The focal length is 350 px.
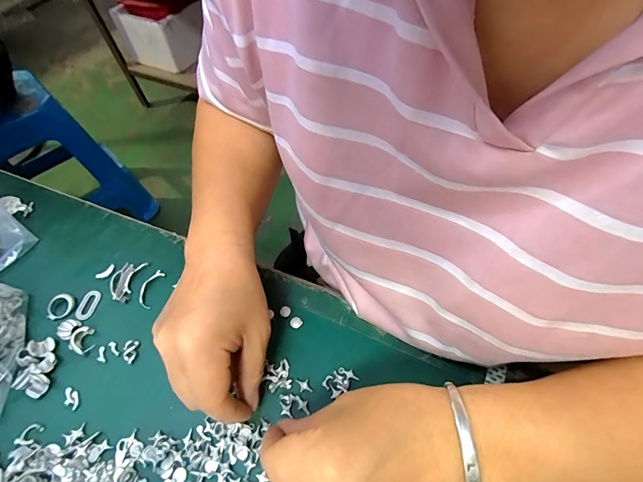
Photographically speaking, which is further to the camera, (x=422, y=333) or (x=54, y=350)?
(x=54, y=350)

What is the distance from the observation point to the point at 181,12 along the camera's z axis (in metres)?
1.21

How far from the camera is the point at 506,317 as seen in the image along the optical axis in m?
0.19

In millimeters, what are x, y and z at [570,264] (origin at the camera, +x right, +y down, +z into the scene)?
(112, 11, 155)

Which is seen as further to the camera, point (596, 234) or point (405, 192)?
point (405, 192)

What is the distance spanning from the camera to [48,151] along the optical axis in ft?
3.95

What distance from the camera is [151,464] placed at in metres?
0.24

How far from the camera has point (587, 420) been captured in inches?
6.37

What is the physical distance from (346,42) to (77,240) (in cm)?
33.4

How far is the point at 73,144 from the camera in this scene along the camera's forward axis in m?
1.00

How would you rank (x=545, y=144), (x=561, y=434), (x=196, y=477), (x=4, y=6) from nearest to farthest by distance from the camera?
1. (x=545, y=144)
2. (x=561, y=434)
3. (x=196, y=477)
4. (x=4, y=6)

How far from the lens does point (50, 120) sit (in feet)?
3.02

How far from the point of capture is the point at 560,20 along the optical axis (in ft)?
0.41

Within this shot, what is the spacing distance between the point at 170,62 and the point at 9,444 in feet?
4.34

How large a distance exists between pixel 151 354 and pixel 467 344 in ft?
0.79

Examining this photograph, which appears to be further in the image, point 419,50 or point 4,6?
point 4,6

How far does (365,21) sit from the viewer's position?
0.525 ft

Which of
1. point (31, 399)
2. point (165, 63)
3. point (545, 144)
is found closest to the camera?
point (545, 144)

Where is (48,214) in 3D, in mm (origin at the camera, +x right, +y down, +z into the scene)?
(-292, -28, 371)

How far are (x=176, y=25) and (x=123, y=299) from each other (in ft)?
4.11

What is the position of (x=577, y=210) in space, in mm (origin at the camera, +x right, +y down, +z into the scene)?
(108, -13, 146)

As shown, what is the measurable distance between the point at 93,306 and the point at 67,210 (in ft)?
0.44

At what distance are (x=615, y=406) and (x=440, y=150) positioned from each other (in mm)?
146
